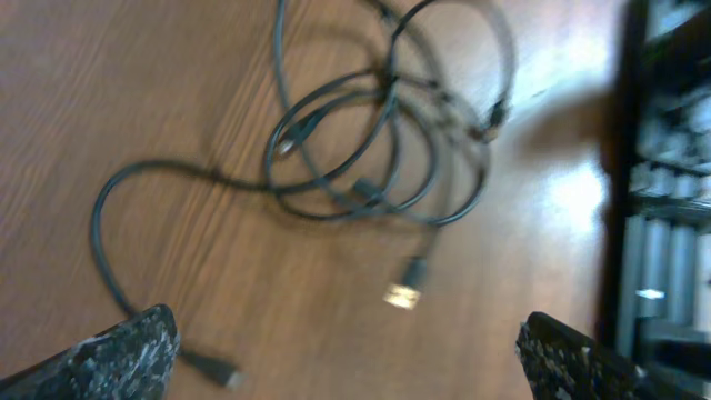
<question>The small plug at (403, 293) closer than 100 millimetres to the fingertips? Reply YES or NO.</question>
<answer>NO.</answer>
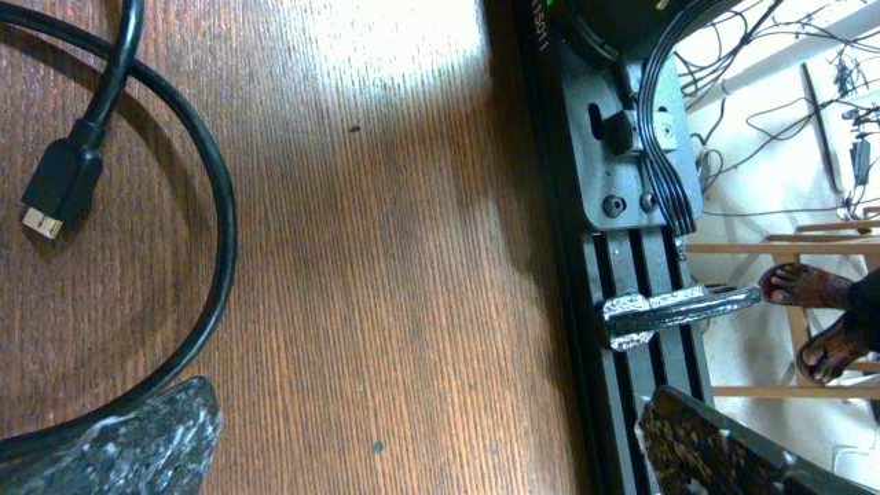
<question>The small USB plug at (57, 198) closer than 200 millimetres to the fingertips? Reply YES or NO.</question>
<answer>YES.</answer>
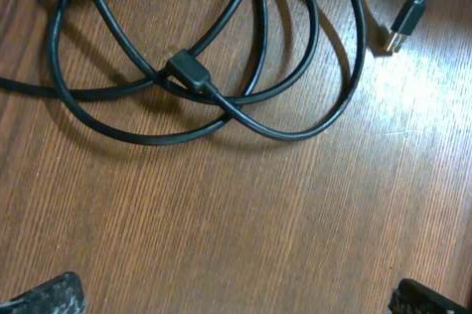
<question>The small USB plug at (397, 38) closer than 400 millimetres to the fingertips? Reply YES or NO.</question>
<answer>YES.</answer>
